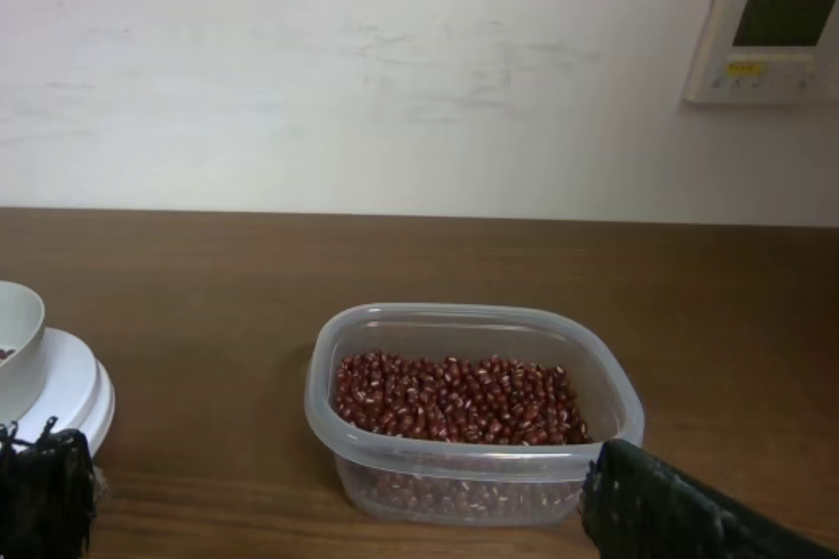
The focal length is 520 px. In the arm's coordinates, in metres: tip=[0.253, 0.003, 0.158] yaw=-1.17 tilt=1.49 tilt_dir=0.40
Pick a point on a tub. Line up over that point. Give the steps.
Tub: pixel (470, 408)
Spot straight below the gripper: below the image
Gap right in the image: about 0.066 m
Gap up in the image: about 0.149 m
Image right, in the arm's axes = (cos(yaw), sin(yaw)) = (cos(-1.17), sin(-1.17)) = (0.390, -0.921)
Image up, in the arm's axes = (-sin(yaw), cos(yaw)) = (0.921, 0.390)
Move = gap right * image right + gap up * image up = 0.066 * (0.390, -0.921) + 0.149 * (0.921, 0.390) = (0.163, -0.003) m
Goal = tip + move = (0.253, 0.003) + (0.163, -0.003) = (0.416, 0.000) m
Distance to move = sqrt(0.163^2 + (-0.003)^2) = 0.163 m
Already lined up (within 0.02 m)? 0.163 >= 0.02, so no
